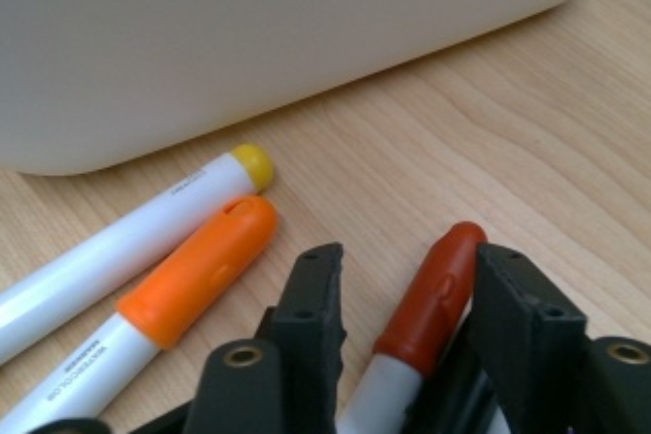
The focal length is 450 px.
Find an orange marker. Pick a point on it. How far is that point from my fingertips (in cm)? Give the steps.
Where the fingertips would meet: pixel (404, 274), depth ≈ 11.2 cm
Orange marker: pixel (158, 311), depth ≈ 10.9 cm
Ahead = object depth - fingertip depth = 10.9 - 11.2 = -0.3 cm
Right of the fingertips ≈ -6.0 cm
Down from the fingertips ≈ 0.9 cm
Distance = sqrt(ahead^2 + right^2 + down^2) = sqrt((-0.3)^2 + (-6.0)^2 + 0.9^2) = 6.1 cm
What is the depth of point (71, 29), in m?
0.090
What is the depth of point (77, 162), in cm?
12.1
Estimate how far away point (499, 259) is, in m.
0.086
